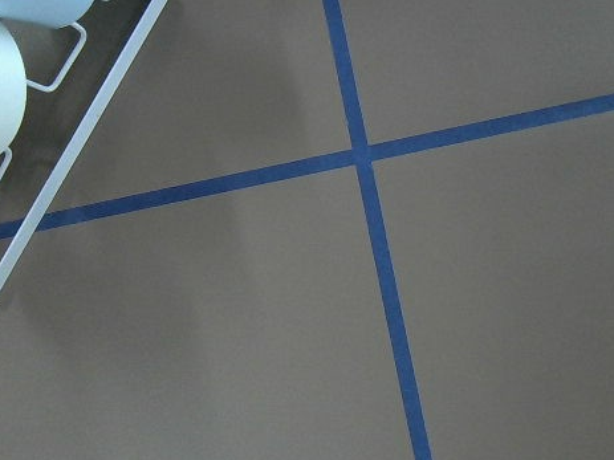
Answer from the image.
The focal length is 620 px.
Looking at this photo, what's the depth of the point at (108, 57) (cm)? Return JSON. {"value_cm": 41.2}
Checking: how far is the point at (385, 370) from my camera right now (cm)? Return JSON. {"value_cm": 37.8}
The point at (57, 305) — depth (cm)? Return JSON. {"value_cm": 41.0}
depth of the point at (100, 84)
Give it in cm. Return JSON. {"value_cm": 41.2}
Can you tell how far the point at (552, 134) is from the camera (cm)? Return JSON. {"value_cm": 37.1}
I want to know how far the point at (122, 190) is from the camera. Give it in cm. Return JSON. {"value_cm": 40.8}
